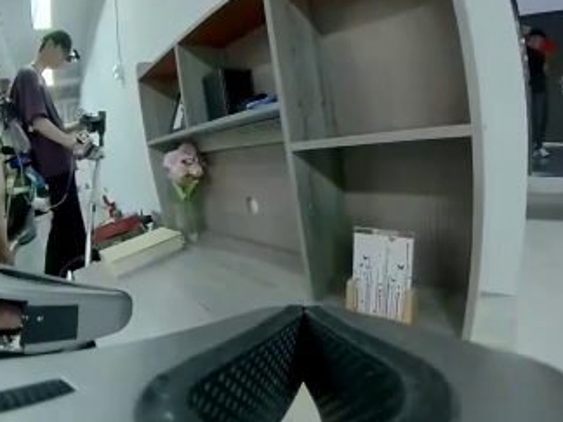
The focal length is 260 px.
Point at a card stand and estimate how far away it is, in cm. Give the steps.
Location: (383, 273)
Edges: (352, 271), (413, 278)
Span in pixels = sqrt((413 - 352)^2 + (278 - 271)^2) = 61 px
Physical span: about 9.0 cm
Depth = focal length * physical span / span in pixels = 260 * 9.0 / 61 = 38.4 cm
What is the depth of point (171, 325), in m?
0.402
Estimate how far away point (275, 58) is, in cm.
36.7
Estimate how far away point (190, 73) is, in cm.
56.7
